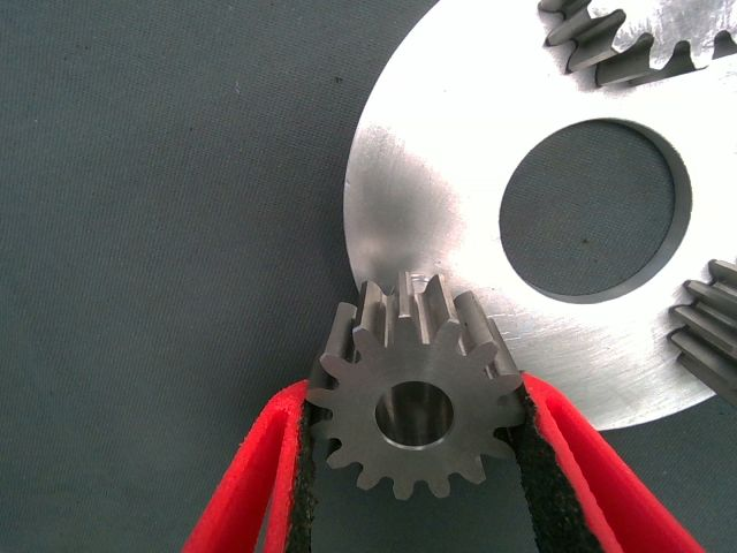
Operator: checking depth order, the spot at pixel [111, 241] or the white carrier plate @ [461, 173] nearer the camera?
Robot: The white carrier plate @ [461, 173]
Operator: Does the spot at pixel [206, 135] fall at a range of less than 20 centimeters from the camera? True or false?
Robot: True
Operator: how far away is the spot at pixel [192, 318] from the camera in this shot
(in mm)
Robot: 153 millimeters
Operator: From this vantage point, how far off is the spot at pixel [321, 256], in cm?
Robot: 14.2 centimeters
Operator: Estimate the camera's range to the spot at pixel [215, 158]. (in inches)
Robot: 5.4 inches
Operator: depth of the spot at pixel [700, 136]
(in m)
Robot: 0.113 meters
